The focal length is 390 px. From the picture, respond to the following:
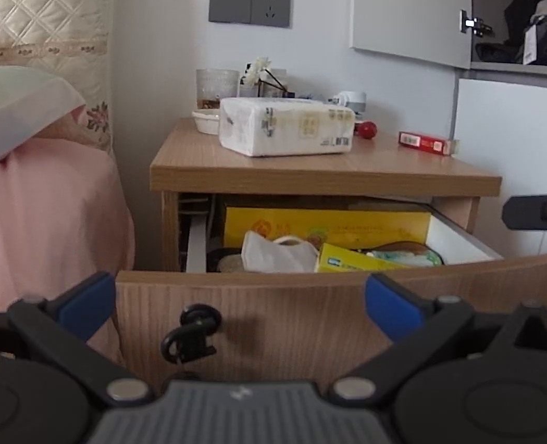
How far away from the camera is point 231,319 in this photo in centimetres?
21.8

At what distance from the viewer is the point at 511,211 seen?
187mm

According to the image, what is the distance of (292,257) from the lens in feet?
1.319

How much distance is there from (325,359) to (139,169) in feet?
2.112

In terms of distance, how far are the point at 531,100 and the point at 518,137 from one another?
0.292 ft

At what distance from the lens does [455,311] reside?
0.291 ft

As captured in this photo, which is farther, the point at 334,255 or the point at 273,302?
the point at 334,255

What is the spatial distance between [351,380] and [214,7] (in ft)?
2.596

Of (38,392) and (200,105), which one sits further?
(200,105)

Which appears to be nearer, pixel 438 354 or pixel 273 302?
pixel 438 354

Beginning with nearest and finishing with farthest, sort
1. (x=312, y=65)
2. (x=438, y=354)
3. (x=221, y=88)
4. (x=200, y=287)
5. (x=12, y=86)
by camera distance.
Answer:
(x=438, y=354)
(x=200, y=287)
(x=12, y=86)
(x=221, y=88)
(x=312, y=65)

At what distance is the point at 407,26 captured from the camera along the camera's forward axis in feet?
2.575

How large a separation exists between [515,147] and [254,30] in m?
0.630

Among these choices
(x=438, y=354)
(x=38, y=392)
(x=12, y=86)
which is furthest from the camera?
(x=12, y=86)

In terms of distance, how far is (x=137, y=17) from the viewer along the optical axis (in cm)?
65.8

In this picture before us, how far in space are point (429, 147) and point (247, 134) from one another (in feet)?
0.978

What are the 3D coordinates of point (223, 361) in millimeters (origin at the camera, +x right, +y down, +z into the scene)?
(-30, 88, 229)

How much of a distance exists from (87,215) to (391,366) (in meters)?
0.388

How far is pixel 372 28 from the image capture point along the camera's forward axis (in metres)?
0.772

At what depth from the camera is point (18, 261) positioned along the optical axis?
0.733 feet

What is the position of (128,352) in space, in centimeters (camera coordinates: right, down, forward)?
(-8.7, 8.2, 21.6)

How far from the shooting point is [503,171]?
0.771m

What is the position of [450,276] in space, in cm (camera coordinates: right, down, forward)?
(11.7, 3.8, 23.5)
